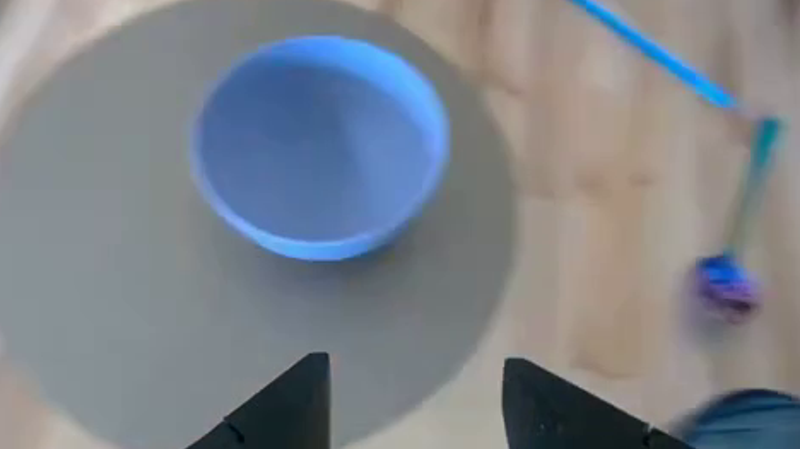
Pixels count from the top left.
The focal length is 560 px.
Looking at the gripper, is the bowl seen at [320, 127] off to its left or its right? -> left
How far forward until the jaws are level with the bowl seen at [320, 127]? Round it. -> 0.31 m
